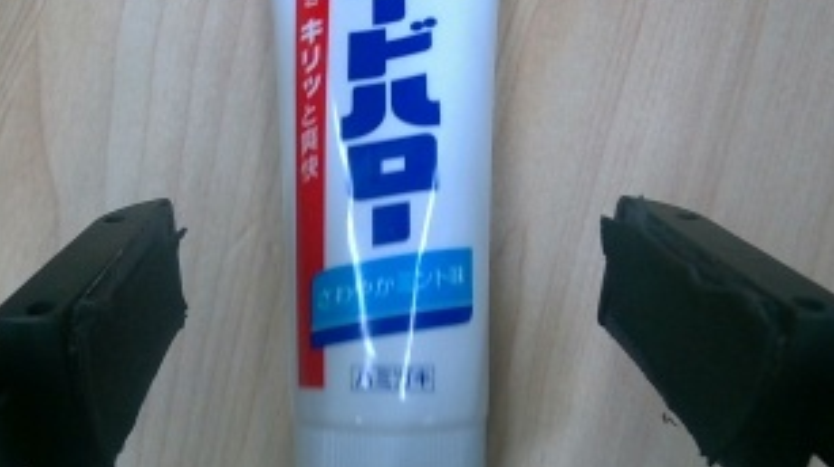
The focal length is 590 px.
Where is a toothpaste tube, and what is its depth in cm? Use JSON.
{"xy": [389, 188], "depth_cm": 11.9}
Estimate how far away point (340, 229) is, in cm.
12.0
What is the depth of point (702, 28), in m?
0.14
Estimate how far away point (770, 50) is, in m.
0.14
